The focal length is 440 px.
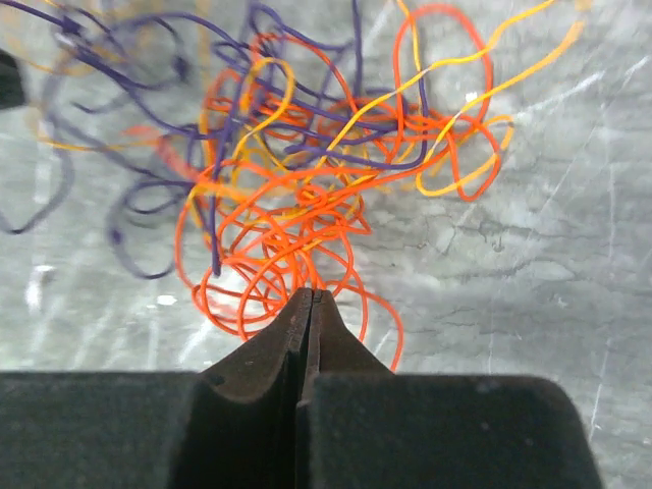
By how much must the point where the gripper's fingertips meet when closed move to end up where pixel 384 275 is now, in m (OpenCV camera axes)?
(0.030, -0.004, 0.044)

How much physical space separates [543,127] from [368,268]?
3.53 inches

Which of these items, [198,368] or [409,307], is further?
[198,368]

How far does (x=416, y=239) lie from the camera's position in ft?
0.615

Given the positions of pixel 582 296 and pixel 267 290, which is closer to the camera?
pixel 582 296

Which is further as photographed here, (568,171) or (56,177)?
(56,177)

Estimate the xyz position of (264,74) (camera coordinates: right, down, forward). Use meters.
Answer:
(-0.028, -0.076, 0.197)

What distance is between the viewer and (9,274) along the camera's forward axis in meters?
0.254

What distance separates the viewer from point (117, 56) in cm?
21.7

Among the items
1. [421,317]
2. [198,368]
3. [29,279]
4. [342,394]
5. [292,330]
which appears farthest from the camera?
[29,279]

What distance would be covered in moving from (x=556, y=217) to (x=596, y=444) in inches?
3.70

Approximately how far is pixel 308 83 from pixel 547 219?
0.114 m

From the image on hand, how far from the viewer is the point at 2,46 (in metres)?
0.236

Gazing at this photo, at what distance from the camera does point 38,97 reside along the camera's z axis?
0.234 metres

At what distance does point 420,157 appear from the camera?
0.601 ft

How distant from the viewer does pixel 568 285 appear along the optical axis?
0.173 meters

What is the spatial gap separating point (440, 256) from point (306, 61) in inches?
4.02

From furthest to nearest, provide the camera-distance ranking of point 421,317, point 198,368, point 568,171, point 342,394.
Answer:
point 198,368, point 421,317, point 568,171, point 342,394

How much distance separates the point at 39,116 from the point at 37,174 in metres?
0.031

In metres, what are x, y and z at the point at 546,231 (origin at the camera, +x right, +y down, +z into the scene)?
(0.087, -0.005, 0.173)

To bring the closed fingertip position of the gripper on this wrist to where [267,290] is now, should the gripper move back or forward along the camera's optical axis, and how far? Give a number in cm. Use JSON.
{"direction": "forward", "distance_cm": 5.5}

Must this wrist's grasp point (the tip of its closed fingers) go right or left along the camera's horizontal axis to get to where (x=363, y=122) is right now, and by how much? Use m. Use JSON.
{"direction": "right", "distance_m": 0.020}

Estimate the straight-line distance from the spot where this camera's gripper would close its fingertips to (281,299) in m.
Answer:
0.057

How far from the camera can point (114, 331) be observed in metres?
0.238

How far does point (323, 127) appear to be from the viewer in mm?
192

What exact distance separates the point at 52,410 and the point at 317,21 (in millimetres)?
190

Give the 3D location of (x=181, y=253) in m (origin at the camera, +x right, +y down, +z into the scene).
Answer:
(-0.072, 0.004, 0.220)
